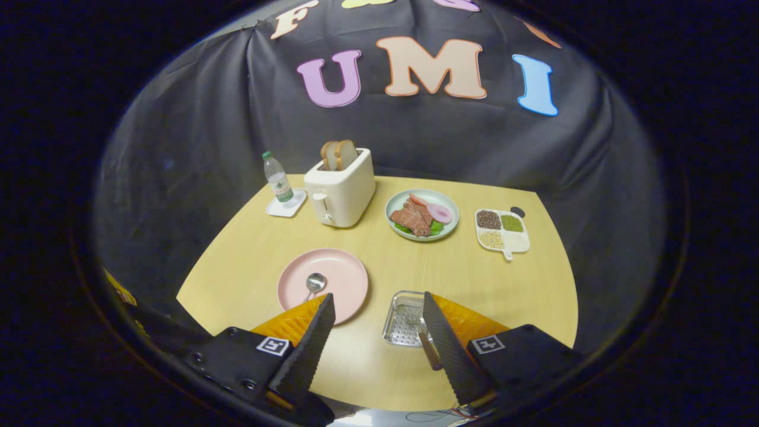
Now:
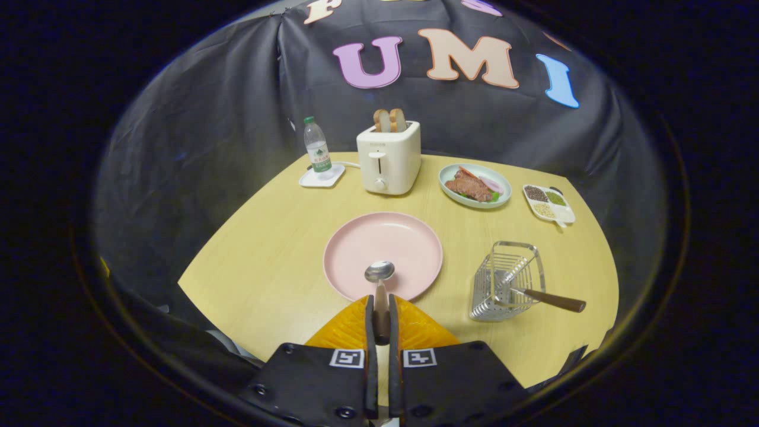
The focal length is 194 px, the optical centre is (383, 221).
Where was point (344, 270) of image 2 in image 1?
[295, 298]
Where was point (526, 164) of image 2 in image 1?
[491, 181]
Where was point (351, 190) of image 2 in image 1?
[309, 220]
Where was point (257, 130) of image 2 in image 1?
[231, 153]
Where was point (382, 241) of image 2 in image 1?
[324, 274]
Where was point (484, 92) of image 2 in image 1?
[448, 105]
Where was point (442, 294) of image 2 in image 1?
[368, 318]
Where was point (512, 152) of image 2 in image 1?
[476, 168]
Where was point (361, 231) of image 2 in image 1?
[309, 264]
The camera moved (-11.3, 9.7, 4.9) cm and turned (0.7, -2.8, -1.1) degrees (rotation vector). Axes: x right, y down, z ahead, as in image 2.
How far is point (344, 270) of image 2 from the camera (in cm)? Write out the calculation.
Same point in image 1: (295, 298)
Lens distortion: too large to triangulate
Estimated depth ~ 32.5 cm
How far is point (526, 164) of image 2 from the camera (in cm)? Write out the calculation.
Same point in image 1: (491, 181)
Lens distortion: too large to triangulate
Estimated depth ~ 60.4 cm
